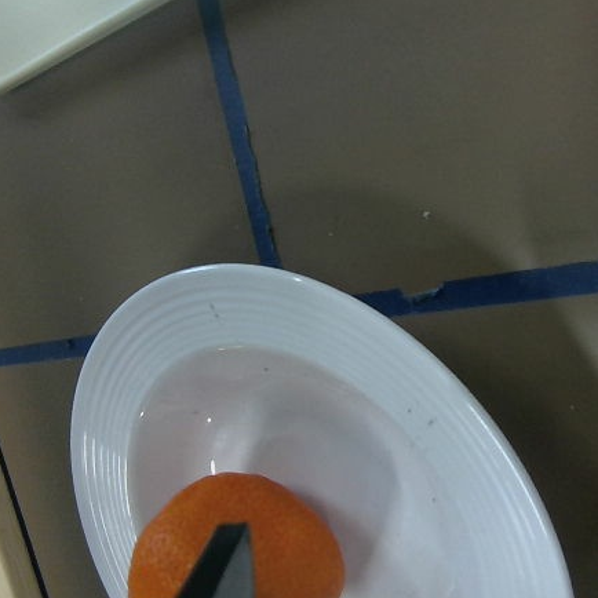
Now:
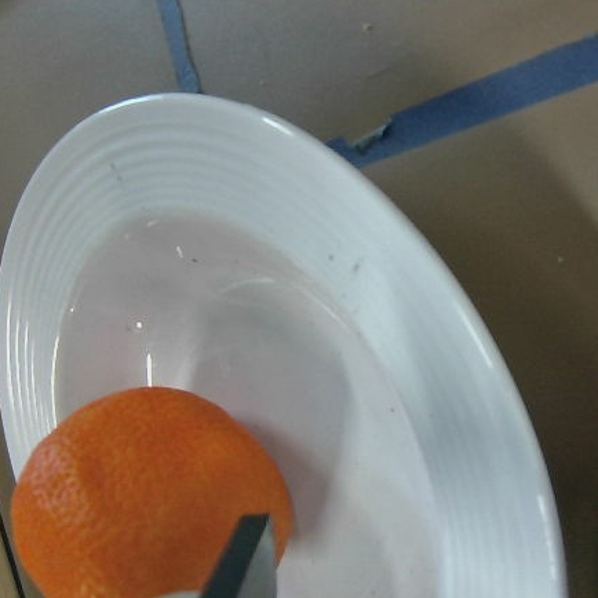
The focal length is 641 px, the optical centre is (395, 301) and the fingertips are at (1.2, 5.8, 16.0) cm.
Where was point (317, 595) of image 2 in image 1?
out of view
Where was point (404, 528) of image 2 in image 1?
[436, 584]
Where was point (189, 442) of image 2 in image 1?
[276, 529]
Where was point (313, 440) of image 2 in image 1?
[361, 512]
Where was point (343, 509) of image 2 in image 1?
[385, 566]
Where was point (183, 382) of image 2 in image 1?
[241, 455]
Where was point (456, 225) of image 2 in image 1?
[494, 371]
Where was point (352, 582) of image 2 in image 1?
out of view
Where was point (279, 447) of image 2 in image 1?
[329, 514]
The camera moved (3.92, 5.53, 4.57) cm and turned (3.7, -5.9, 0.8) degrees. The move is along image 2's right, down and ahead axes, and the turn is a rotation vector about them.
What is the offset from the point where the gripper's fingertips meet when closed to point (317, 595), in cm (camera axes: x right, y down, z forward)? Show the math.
Match in image 1: out of view, so can't triangulate
Estimated depth ≈ 20.6 cm
Right of the camera = (x − centre x) × depth / focal length = (317 − 395) × 20.6 / 641 = -2.5 cm
Down from the camera = (y − centre y) × depth / focal length = (595 − 301) × 20.6 / 641 = 9.4 cm
From the fingertips = (right, down, depth) − fingertips = (-2.5, 9.4, 20.6) − (1.2, 5.8, 16.0) = (-3.7, 3.6, 4.6) cm
Between the fingers? no
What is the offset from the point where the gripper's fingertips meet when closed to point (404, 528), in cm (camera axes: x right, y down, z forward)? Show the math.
Match in image 1: (436, 584)
Lens distortion: small
Corrected for the turn = (436, 584) rotated by (-3.7, 5.9, -0.8) degrees = (510, 638)
Parallax in y = 638 − 528 = 110 px
Pixels from centre = 638 − 301 = 337 px
Depth = (focal length × move down − pixels from centre × move ahead) / parallax = (641 × 5.53 − 337 × 4.57) / 110 = (3544.73 − 1540.09) / 110 = 2004.64 / 110 = 18.2 cm
Right of the camera = (x − centre x) × depth / focal length = (404 − 395) × 18.2 / 641 = 0.3 cm
Down from the camera = (y − centre y) × depth / focal length = (528 − 301) × 18.2 / 641 = 6.4 cm
From the fingertips = (right, down, depth) − fingertips = (0.3, 6.4, 18.2) − (1.2, 5.8, 16.0) = (-0.9, 0.6, 2.2) cm
Between the fingers? no
